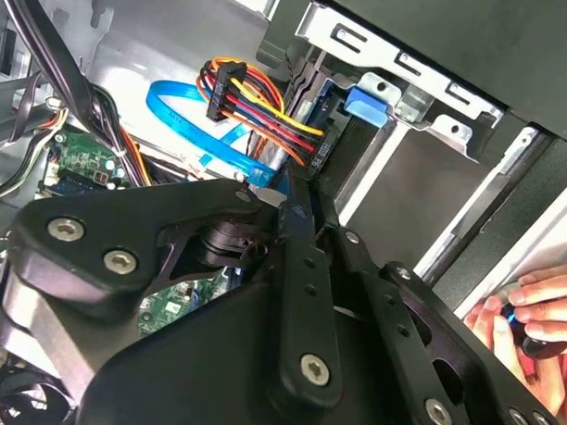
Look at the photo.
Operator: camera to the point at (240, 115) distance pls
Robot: 153 mm
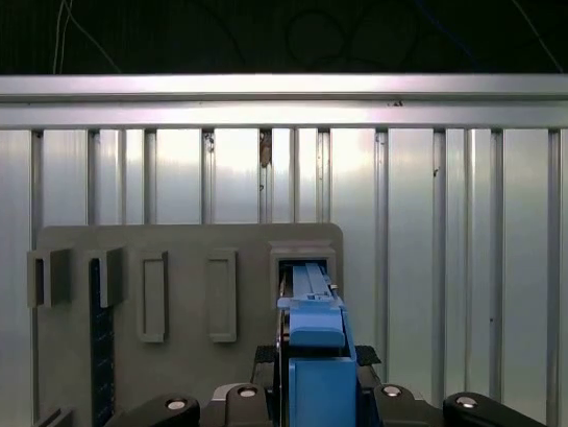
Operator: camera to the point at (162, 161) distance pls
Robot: 286 mm
